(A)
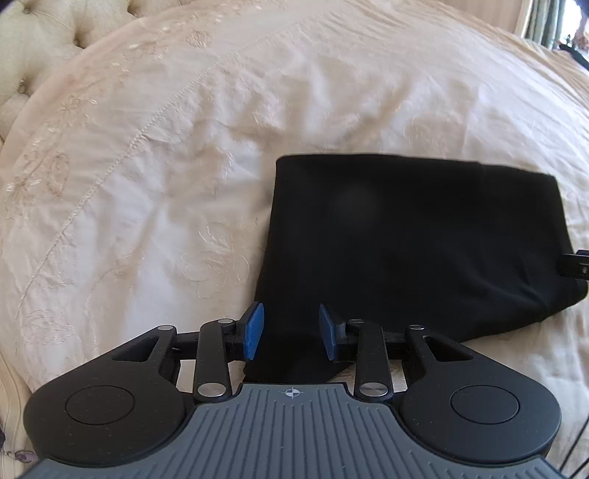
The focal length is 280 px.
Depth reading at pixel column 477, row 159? About 24.2 cm.
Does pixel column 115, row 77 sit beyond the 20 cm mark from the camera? Yes.
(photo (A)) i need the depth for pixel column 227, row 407 About 5.5 cm.
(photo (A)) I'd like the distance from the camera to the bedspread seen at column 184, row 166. About 23.8 cm.
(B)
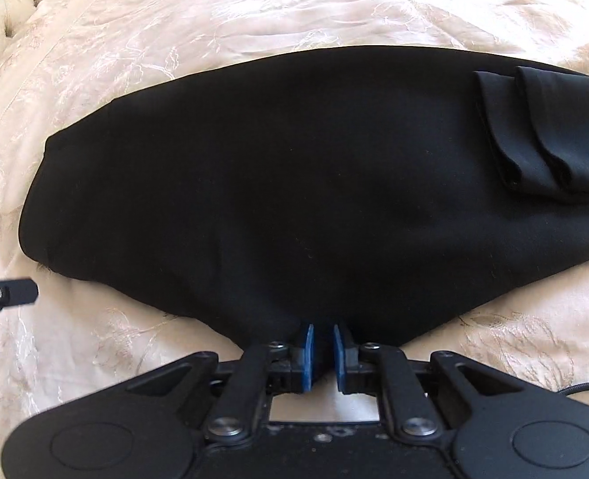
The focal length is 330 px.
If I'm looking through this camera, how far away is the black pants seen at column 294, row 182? About 14.9 cm.
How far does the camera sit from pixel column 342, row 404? About 12.4 cm.
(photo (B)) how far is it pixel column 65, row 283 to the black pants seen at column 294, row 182 About 21.0 cm.
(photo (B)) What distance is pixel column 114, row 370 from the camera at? About 17.6 cm.
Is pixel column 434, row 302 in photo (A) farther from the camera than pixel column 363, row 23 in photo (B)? No.
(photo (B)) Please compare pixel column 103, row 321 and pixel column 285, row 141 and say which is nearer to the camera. Pixel column 285, row 141.
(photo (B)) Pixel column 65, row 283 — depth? About 22.0 cm.
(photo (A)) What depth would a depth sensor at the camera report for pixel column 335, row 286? About 17.7 cm.
